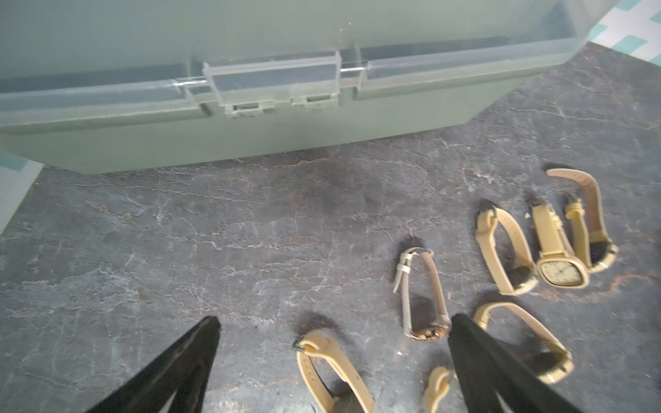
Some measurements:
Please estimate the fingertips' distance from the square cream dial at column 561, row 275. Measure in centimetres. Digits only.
26.5
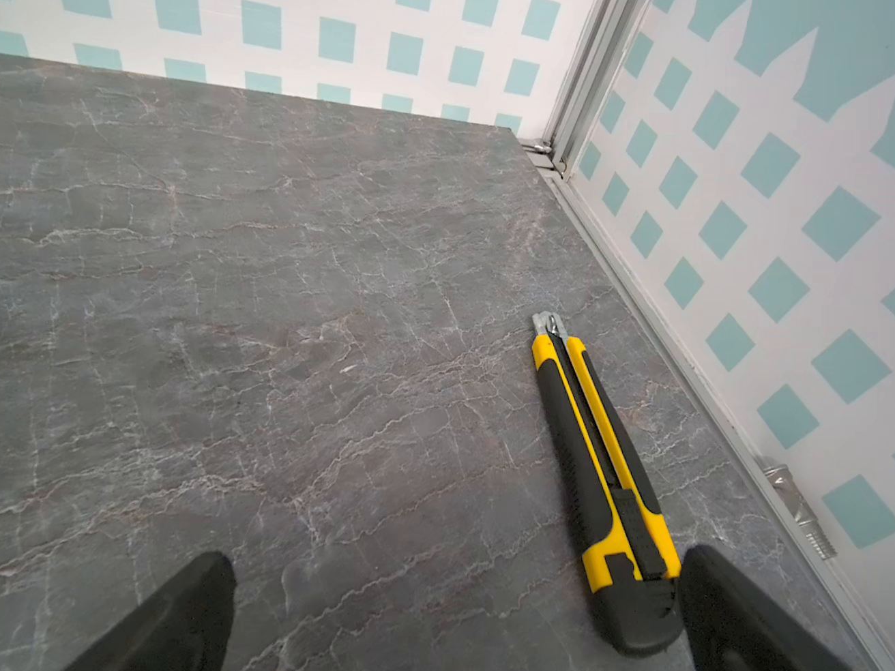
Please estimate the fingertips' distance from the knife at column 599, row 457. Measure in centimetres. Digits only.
13.6
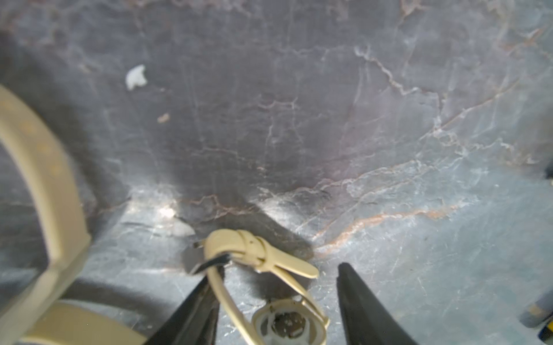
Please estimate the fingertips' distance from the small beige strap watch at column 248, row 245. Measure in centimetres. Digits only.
2.8
